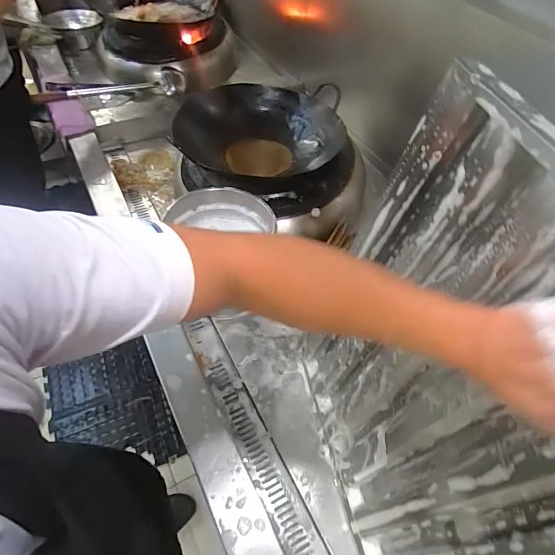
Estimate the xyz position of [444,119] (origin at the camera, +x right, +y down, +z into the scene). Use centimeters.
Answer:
(18.2, -17.2, 41.6)

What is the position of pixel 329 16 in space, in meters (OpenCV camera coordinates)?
(0.193, -0.972, 1.425)

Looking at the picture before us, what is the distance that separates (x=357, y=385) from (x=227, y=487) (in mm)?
273

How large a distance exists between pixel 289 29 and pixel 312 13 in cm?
12.9

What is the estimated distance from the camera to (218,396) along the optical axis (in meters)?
0.774

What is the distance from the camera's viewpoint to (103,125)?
3.892 ft

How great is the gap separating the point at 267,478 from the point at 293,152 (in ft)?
2.717

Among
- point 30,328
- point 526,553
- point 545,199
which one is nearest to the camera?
point 30,328

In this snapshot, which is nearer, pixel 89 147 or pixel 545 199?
pixel 545 199

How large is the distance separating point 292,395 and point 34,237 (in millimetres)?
629

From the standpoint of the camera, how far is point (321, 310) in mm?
348

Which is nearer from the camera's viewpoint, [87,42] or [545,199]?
[545,199]

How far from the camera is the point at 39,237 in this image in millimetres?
254

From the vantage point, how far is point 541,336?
293 mm

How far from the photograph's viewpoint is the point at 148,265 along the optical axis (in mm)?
290

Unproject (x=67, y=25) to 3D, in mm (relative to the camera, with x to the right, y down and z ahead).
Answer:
(-826, -991, 1507)

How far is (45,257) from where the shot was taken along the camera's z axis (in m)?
0.248

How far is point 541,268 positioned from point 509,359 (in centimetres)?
10.5

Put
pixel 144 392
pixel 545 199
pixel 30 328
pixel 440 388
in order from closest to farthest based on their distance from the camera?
pixel 30 328
pixel 545 199
pixel 440 388
pixel 144 392

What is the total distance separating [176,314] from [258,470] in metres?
0.517

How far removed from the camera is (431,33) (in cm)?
121.9

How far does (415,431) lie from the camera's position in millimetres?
500

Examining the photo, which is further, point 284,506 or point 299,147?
point 299,147
